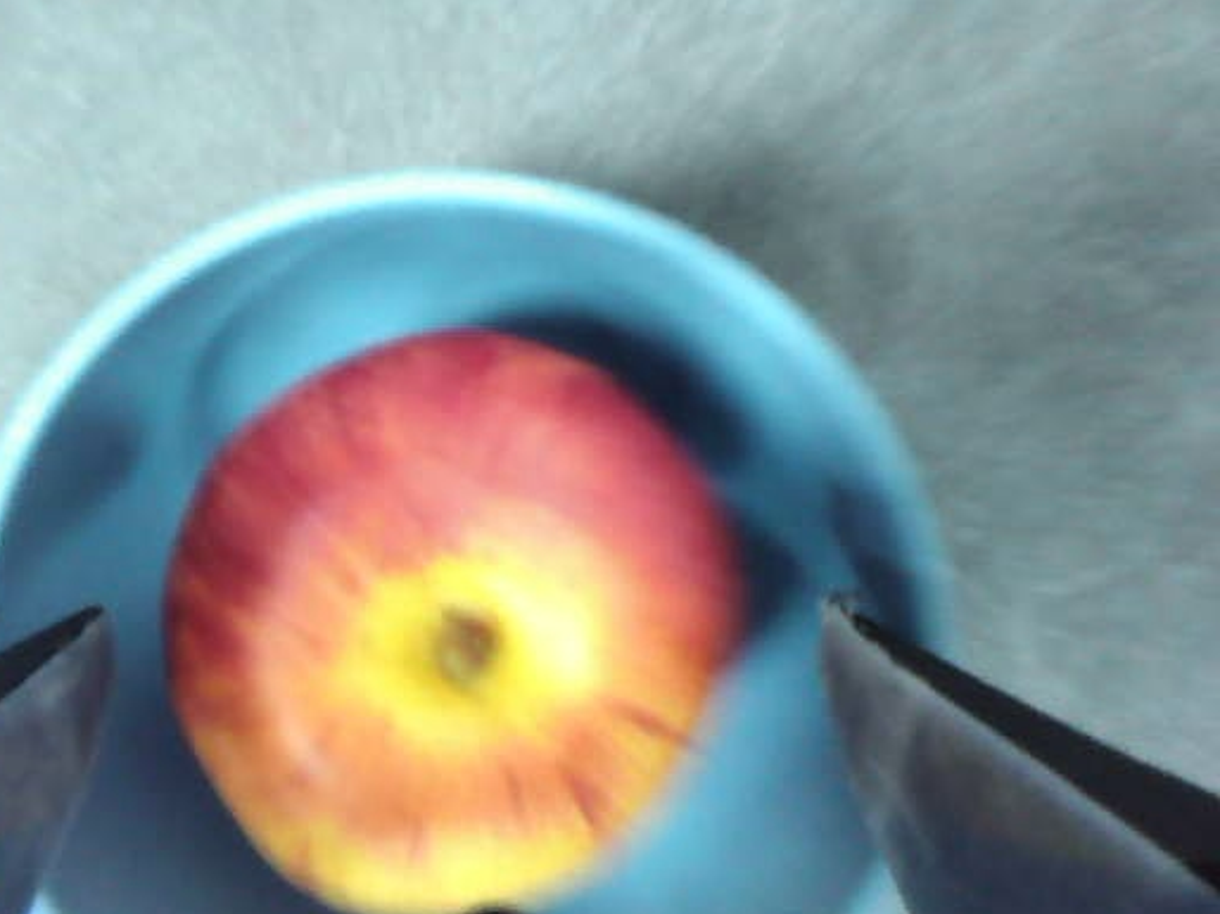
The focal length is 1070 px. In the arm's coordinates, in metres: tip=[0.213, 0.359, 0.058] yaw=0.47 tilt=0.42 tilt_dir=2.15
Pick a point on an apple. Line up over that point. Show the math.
Apple: pixel (452, 597)
Where the gripper would land: (478, 635)
Gap right in the image ≈ -0.003 m
Gap up in the image ≈ 0.006 m
Image right, in the arm's axes = (cos(yaw), sin(yaw)) = (cos(0.47), sin(0.47)) = (0.892, 0.453)
Image up, in the arm's axes = (-sin(yaw), cos(yaw)) = (-0.453, 0.892)
Move = gap right * image right + gap up * image up = -0.003 * (0.892, 0.453) + 0.006 * (-0.453, 0.892) = (-0.005, 0.004) m
New position = tip + move = (0.213, 0.359) + (-0.005, 0.004) = (0.208, 0.363) m
Distance to move = sqrt((-0.005)^2 + 0.004^2) = 0.006 m
Already lined up (within 0.02 m)? 0.006 < 0.02, so yes
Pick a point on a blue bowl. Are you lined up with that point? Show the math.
Blue bowl: pixel (753, 889)
Where the gripper would land: (478, 635)
Gap right in the image ≈ 0.036 m
Gap up in the image ≈ -0.034 m
Image right, in the arm's axes = (cos(yaw), sin(yaw)) = (cos(0.47), sin(0.47)) = (0.892, 0.453)
Image up, in the arm's axes = (-sin(yaw), cos(yaw)) = (-0.453, 0.892)
Move = gap right * image right + gap up * image up = 0.036 * (0.892, 0.453) + (-0.034) * (-0.453, 0.892) = (0.048, -0.014) m
New position = tip + move = (0.213, 0.359) + (0.048, -0.014) = (0.261, 0.345) m
Distance to move = sqrt(0.048^2 + (-0.014)^2) = 0.050 m
Lined up (within 0.02 m)? 0.050 >= 0.02, so no
